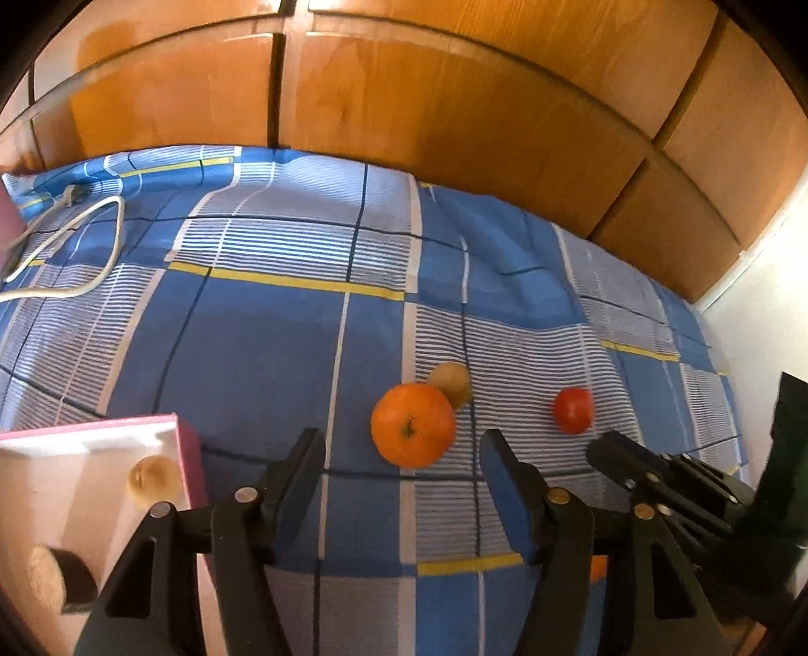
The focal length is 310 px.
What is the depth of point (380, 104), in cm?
20.6
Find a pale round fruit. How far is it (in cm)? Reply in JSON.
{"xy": [152, 477], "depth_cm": 8.9}
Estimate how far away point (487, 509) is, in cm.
14.1
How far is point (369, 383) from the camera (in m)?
0.163
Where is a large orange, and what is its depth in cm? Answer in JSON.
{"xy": [413, 424], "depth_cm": 12.4}
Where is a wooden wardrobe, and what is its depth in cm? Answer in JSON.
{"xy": [404, 101], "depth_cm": 20.4}
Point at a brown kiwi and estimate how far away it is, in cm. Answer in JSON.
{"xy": [451, 385], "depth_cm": 14.9}
